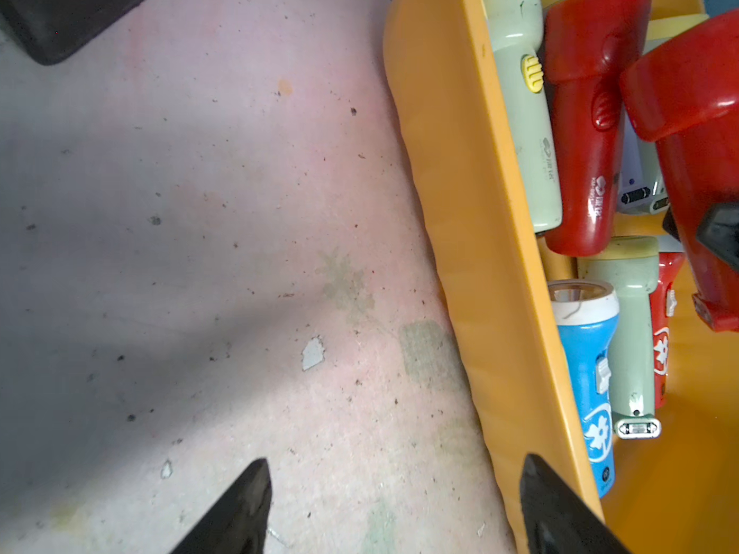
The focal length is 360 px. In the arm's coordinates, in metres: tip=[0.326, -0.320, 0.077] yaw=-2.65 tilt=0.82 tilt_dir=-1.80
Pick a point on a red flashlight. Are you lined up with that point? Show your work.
Red flashlight: pixel (595, 26)
Where the gripper would land if it went straight down: (307, 405)
Offset right in the picture ≈ 0.112 m
Offset up in the picture ≈ 0.161 m
Picture right, in the arm's axes = (cos(yaw), sin(yaw)) = (cos(-2.65), sin(-2.65)) = (-0.882, -0.472)
Picture up, in the arm's axes = (-sin(yaw), cos(yaw)) = (0.472, -0.882)
Move = offset right · picture right + offset up · picture up = 0.112 · (-0.882, -0.472) + 0.161 · (0.472, -0.882) = (-0.023, -0.195) m
Goal = tip + move = (0.326, -0.320) + (-0.023, -0.195) = (0.303, -0.515) m
Distance to move = √((-0.023)² + (-0.195)²) = 0.196 m
Lined up (within 0.02 m)? 0.196 ≥ 0.02, so no
